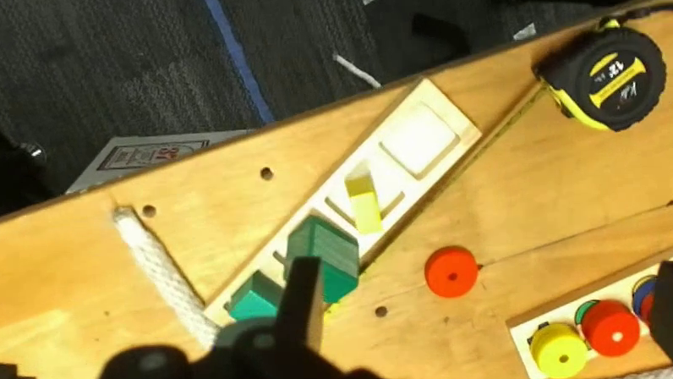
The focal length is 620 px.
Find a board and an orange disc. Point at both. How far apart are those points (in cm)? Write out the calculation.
Board: pixel (425, 134), depth ≈ 40.5 cm
Orange disc: pixel (451, 261), depth ≈ 43.6 cm
Difference in the image plane ≈ 8.9 cm
Depth difference = 43.6 − 40.5 = 3.1 cm
Straight-line distance = √(difference in the image plane² + depth difference²) = √(8.9² + 3.1²) = 9.4 cm
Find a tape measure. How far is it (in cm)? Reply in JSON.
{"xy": [605, 75], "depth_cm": 37.1}
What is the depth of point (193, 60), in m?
1.24
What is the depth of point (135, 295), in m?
0.43
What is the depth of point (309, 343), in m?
0.13
